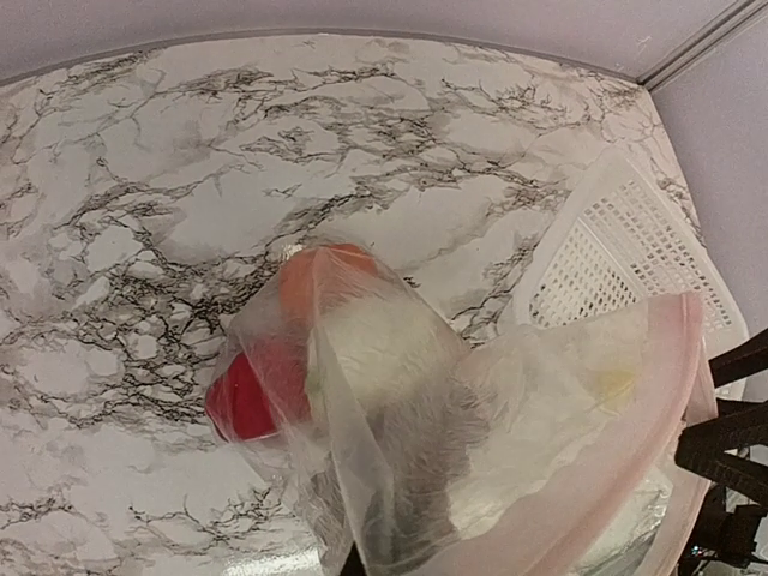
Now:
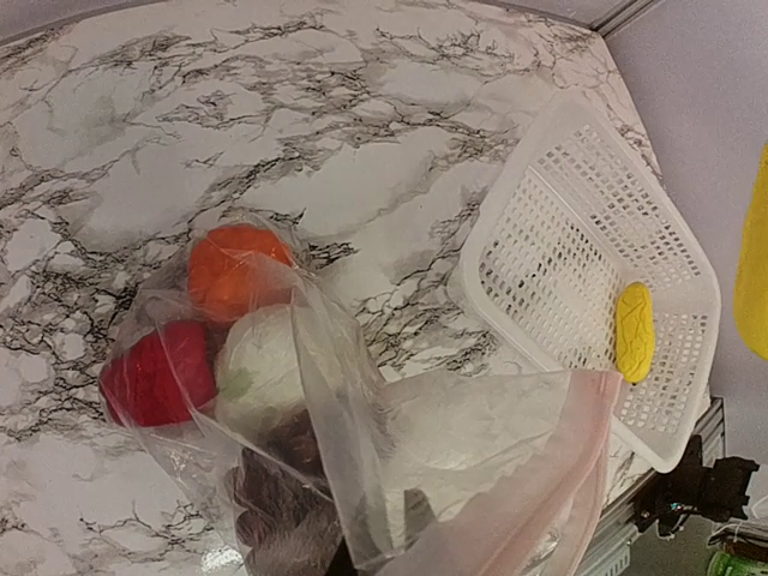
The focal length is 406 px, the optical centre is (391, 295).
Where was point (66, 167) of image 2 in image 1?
[152, 182]
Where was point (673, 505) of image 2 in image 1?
[694, 550]
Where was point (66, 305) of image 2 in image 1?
[143, 308]
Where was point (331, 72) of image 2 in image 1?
[401, 118]
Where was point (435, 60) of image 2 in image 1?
[494, 112]
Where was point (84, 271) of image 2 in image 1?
[163, 280]
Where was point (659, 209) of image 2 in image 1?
[695, 260]
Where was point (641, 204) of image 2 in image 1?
[678, 255]
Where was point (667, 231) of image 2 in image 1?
[702, 281]
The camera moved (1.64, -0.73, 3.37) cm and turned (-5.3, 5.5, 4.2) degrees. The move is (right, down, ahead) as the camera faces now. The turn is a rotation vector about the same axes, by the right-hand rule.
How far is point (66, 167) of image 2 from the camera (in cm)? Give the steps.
In image 1: (152, 182)
Lens distortion: too large to triangulate
Depth ≈ 26.2 cm
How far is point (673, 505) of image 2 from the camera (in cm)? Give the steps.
In image 1: (694, 550)
Lens distortion: too large to triangulate
Depth ≈ 45.1 cm
